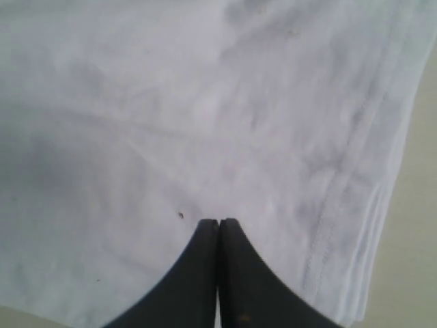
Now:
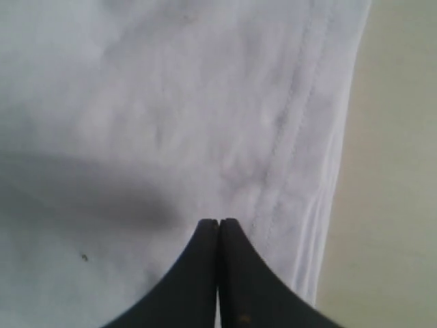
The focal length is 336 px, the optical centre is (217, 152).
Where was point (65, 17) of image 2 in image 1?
[111, 62]
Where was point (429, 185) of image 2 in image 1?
[398, 189]
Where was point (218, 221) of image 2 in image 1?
on the gripper
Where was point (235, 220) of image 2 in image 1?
on the gripper
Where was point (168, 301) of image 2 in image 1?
on the gripper
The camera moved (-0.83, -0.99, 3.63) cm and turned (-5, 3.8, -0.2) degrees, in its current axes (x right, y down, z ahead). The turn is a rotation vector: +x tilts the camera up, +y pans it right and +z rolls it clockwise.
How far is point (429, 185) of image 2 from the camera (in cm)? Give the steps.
Same point in image 1: (398, 189)
Lens distortion: small
Corrected for the turn = (398, 189) rotated by (5, -3.8, 0.2) degrees = (369, 159)
Shift in x = 369 - 429 = -60 px
Pixels from centre = 369 - 217 = 152 px
Depth = (focal length · move right - pixels from centre · move ahead) / shift = (336 · (-0.83) - 152 · 3.63) / (-60) = (-278.88 - 551.76) / (-60) = -830.64 / (-60) = 13.8 cm
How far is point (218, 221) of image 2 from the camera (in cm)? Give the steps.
Same point in image 1: it moves with the camera, so can't triangulate
Estimated depth ≈ 14.7 cm
